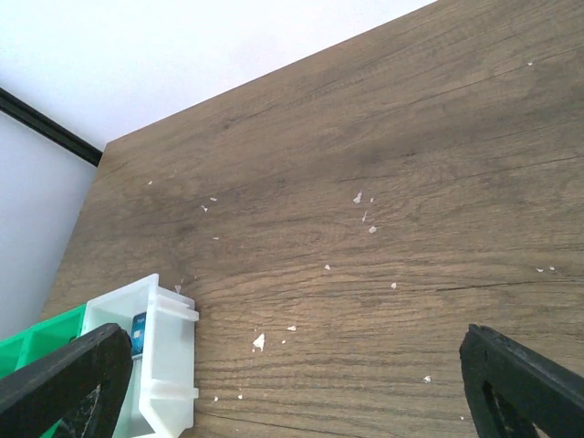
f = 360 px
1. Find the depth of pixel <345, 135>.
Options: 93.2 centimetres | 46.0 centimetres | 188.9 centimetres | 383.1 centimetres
46.0 centimetres
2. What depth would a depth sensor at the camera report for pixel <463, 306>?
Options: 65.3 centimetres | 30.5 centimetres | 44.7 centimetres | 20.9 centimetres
30.5 centimetres
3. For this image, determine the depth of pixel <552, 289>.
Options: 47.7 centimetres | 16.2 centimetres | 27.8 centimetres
27.8 centimetres
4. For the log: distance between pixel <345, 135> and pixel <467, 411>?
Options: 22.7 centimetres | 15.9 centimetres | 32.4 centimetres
32.4 centimetres
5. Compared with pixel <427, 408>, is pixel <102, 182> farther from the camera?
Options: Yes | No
Yes
